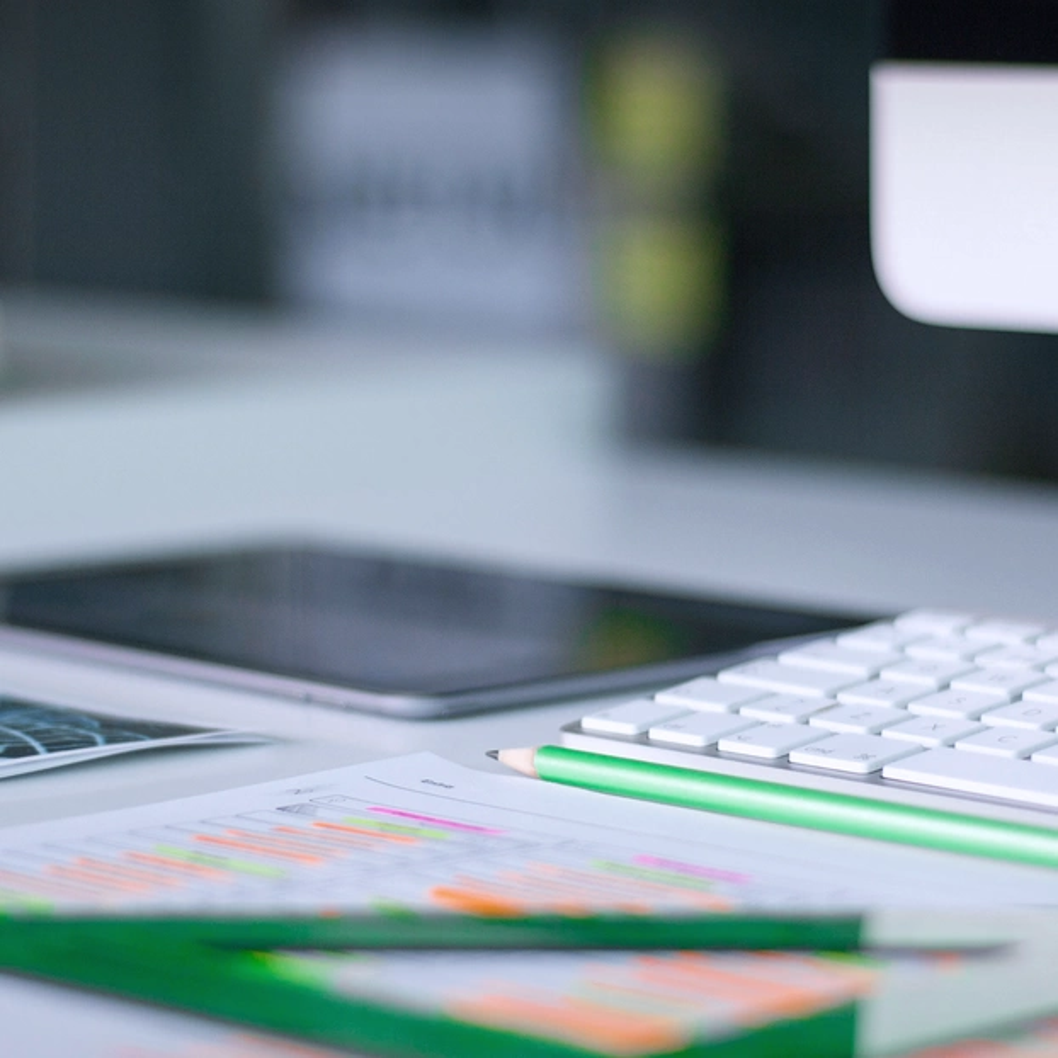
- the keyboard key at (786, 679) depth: 55.4 cm
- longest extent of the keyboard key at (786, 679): 2.5 cm
